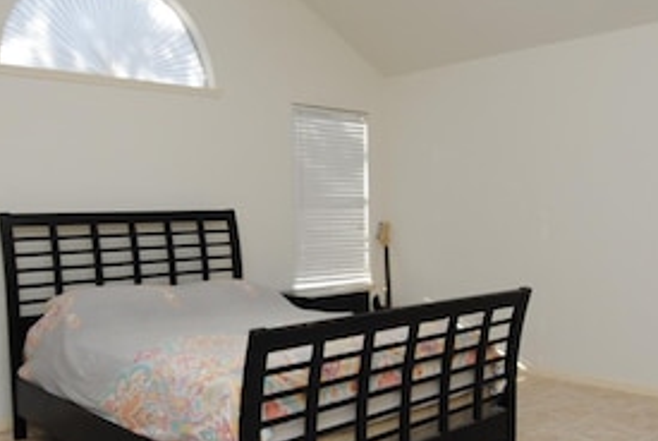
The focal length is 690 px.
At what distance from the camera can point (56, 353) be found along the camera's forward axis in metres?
3.42

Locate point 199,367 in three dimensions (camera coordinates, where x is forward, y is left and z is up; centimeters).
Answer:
(264, 51, -57)

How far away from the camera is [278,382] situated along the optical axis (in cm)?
243

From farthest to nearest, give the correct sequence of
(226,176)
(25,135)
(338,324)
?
1. (226,176)
2. (25,135)
3. (338,324)

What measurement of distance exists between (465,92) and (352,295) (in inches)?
75.2

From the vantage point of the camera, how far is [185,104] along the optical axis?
4.84m

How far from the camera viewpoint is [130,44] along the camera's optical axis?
4637 millimetres

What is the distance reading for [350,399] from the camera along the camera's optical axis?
2624 millimetres

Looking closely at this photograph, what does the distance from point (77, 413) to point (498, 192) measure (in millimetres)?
3671

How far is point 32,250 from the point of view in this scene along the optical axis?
402 cm

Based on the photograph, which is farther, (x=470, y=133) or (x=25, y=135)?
(x=470, y=133)

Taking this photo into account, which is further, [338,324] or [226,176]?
[226,176]

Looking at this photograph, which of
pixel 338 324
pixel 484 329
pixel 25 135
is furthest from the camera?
pixel 25 135

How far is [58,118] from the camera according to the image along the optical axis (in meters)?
4.21

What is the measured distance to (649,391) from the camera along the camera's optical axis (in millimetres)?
4776

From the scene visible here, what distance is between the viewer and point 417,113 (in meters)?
6.12

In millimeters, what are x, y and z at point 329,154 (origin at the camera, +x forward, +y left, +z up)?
(5948, 16, 551)

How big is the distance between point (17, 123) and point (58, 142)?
263 millimetres

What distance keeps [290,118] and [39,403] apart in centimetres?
293

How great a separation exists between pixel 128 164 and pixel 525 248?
3.04 meters

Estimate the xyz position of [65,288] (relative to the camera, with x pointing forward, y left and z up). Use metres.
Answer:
(4.09, 1.61, -0.42)

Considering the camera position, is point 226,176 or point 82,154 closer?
point 82,154

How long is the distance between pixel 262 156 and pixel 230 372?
2984 mm
